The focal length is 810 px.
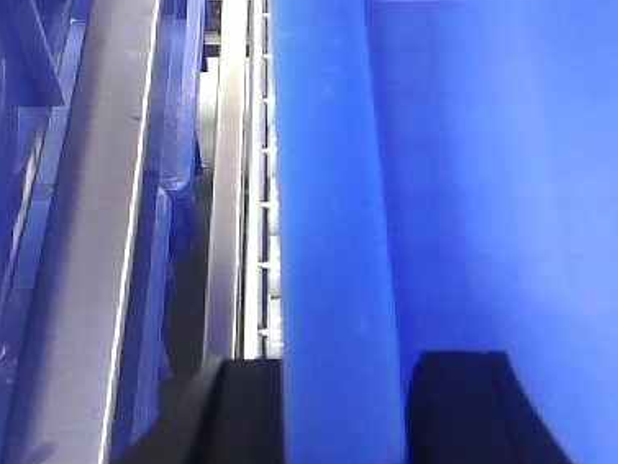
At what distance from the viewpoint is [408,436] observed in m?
0.093

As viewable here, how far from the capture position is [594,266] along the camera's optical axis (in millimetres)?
286

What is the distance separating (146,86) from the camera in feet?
1.297

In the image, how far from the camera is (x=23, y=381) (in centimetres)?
31.5

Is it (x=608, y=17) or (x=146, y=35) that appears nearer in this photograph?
(x=608, y=17)

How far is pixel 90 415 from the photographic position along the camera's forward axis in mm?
309

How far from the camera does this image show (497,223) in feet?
0.970

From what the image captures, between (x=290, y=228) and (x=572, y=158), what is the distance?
216mm

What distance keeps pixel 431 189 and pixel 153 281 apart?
0.483 feet

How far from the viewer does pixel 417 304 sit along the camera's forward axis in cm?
28.7

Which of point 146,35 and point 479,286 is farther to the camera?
point 146,35

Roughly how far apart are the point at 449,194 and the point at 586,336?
6.9cm

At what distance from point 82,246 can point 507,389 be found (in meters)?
0.274

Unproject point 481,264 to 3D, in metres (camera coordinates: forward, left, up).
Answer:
(0.289, -0.062, -0.012)

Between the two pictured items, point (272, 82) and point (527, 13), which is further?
point (527, 13)

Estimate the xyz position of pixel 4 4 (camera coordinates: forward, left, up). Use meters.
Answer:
(0.319, 0.119, 0.090)

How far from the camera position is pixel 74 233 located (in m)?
0.347

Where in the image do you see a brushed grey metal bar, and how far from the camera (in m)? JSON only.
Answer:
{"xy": [105, 227], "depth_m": 0.350}
